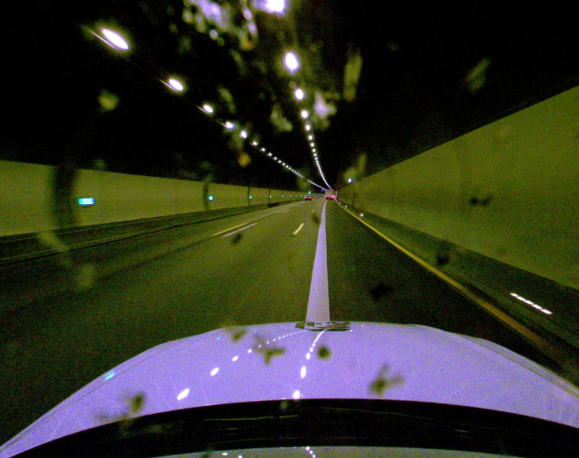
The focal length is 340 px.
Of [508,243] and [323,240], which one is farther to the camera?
[323,240]

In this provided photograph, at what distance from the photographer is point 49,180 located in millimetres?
16699

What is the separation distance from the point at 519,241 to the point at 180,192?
28.7 meters

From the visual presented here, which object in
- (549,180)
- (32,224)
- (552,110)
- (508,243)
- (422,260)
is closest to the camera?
(552,110)

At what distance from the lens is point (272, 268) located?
7250mm

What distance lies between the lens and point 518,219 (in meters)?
6.35

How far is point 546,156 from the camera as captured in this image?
5.45 meters

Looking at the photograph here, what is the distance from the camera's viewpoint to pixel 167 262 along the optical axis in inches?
322

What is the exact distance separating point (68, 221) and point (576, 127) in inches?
794

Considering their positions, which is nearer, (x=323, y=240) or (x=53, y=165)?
(x=323, y=240)

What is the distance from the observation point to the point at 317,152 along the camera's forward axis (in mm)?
44463

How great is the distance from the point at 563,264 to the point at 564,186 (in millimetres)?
1257

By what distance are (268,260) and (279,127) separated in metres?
26.4

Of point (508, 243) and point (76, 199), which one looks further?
point (76, 199)

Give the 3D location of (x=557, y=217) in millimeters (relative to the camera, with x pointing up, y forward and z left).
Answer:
(172, 5236, -4449)

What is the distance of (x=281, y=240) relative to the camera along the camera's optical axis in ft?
37.7

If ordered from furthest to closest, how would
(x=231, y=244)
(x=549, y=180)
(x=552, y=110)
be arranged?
1. (x=231, y=244)
2. (x=549, y=180)
3. (x=552, y=110)

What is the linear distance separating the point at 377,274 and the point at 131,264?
5.43 m

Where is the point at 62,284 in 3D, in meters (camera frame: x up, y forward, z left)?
(-0.91, 6.33, 3.88)

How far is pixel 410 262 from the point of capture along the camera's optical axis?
7.53 metres

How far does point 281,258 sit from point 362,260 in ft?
6.44

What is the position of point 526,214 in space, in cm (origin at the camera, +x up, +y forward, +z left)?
(27, 610, -454)

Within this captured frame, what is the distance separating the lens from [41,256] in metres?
9.48
